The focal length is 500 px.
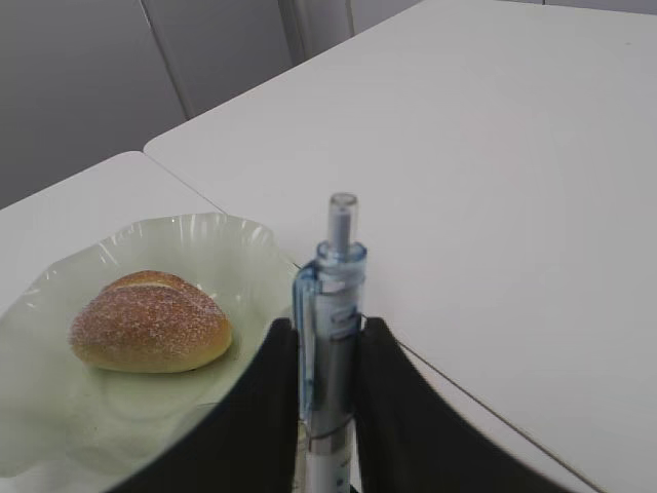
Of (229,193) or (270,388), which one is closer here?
(270,388)

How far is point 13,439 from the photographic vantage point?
11.23 inches

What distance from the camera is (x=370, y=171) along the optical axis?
521mm

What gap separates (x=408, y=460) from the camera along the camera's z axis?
0.216 feet

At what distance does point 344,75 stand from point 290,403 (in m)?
0.701

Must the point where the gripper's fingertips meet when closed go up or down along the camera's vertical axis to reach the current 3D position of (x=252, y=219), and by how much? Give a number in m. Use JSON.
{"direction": "up", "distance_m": 0.034}

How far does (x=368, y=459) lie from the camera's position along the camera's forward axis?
0.098 metres

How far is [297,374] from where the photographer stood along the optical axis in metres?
0.098

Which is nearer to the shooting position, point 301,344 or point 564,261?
point 301,344

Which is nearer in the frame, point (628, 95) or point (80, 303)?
point (80, 303)

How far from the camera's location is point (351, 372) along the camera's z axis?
4.44 inches

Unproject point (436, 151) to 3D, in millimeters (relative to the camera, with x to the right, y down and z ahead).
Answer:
(110, -79, 523)

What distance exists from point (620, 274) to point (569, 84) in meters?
0.309

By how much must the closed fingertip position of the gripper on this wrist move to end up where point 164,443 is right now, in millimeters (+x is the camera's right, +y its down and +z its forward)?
(-101, 107, 191)

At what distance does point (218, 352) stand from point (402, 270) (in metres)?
0.153

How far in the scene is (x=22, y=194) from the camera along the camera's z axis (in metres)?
1.025

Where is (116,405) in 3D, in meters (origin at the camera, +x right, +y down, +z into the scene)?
(-0.145, 0.120, 0.344)

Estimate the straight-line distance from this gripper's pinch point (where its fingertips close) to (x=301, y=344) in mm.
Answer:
10

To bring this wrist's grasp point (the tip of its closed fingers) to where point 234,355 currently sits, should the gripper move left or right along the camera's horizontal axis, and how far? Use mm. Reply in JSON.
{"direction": "left", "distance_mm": 67}

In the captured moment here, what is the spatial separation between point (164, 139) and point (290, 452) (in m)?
0.663

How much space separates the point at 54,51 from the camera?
0.948 m

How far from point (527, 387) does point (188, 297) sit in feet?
0.728

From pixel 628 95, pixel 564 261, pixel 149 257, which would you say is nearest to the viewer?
pixel 564 261

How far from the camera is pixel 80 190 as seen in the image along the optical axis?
621 millimetres

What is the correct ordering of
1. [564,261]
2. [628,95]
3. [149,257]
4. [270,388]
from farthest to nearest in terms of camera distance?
[628,95] → [149,257] → [564,261] → [270,388]

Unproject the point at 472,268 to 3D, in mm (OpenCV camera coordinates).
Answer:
(108, 31, 384)

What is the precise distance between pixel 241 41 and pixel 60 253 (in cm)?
80.2
